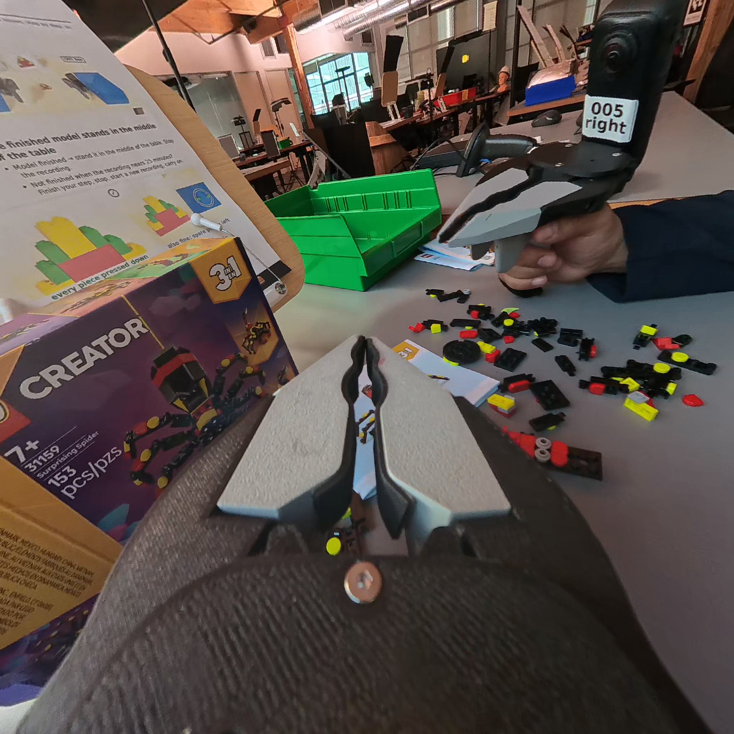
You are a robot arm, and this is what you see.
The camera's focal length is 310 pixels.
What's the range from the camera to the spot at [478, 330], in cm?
28.7cm
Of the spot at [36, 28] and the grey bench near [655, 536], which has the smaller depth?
the grey bench near [655, 536]
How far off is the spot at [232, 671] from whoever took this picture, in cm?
4.1cm
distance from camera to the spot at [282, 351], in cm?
23.6cm
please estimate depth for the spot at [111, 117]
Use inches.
9.6in
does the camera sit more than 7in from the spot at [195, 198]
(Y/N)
Y
